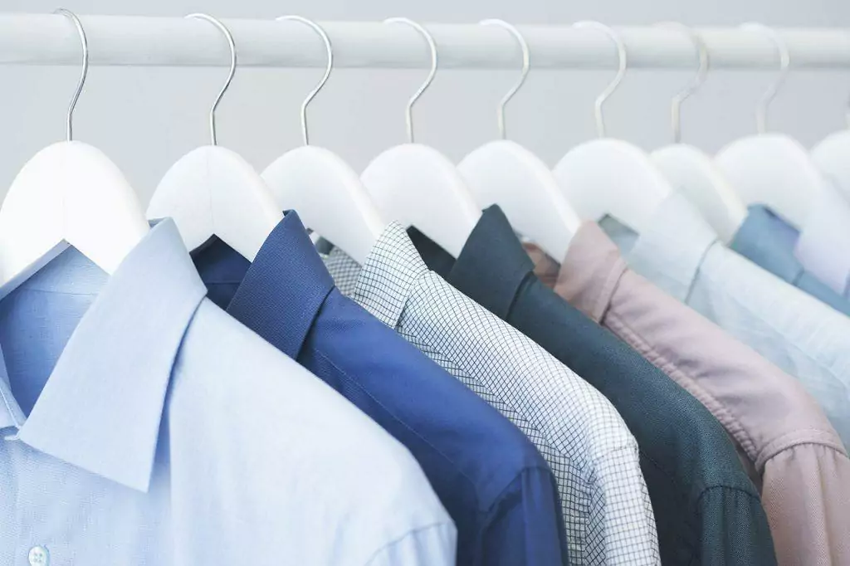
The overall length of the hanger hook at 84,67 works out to 3 in.
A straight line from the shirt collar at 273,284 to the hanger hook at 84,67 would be 6 in long.
